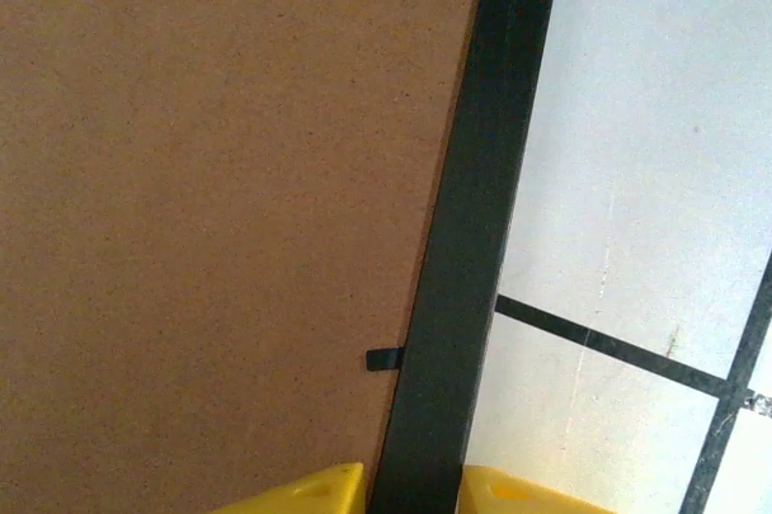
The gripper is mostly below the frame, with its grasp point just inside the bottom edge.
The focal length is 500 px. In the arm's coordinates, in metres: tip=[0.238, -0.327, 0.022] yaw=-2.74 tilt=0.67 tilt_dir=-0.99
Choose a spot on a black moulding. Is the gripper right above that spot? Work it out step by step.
Black moulding: at (464, 281)
Where the gripper would land: (412, 488)
Offset right in the image ≈ 0.011 m
Offset up in the image ≈ 0.040 m
Image right, in the arm's axes = (cos(yaw), sin(yaw)) = (cos(-2.74), sin(-2.74)) = (-0.920, -0.391)
Image up, in the arm's axes = (-sin(yaw), cos(yaw)) = (0.391, -0.920)
Move = offset right × image right + offset up × image up = 0.011 × (-0.920, -0.391) + 0.040 × (0.391, -0.920) = (0.006, -0.041) m
New position = tip + move = (0.238, -0.327) + (0.006, -0.041) = (0.244, -0.368) m
Distance to move = √(0.006² + (-0.041)²) = 0.041 m
Lined up (within 0.02 m)? 0.041 ≥ 0.02, so no
